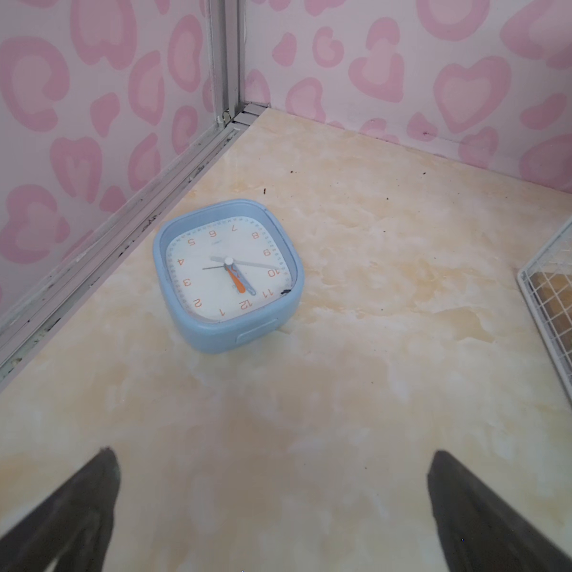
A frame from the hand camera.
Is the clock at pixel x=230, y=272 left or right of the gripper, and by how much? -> I'd say 2.8 cm to the left.
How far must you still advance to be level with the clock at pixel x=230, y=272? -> 12.7 cm more.
